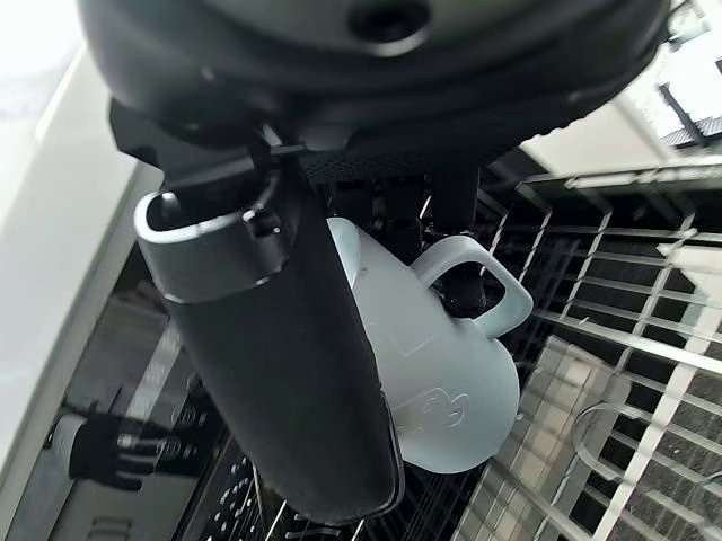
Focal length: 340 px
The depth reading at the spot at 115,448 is 7.6 inches.
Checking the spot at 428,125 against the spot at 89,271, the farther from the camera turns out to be the spot at 89,271.
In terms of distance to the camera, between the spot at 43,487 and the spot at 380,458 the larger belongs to the spot at 43,487.
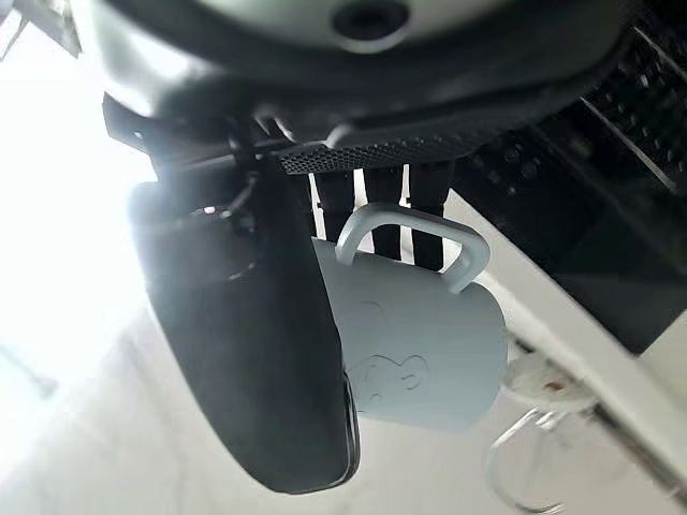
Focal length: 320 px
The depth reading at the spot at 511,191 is 13.7 inches.
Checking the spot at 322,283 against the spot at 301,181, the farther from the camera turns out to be the spot at 301,181.
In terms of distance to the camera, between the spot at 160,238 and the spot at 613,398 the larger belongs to the spot at 613,398.
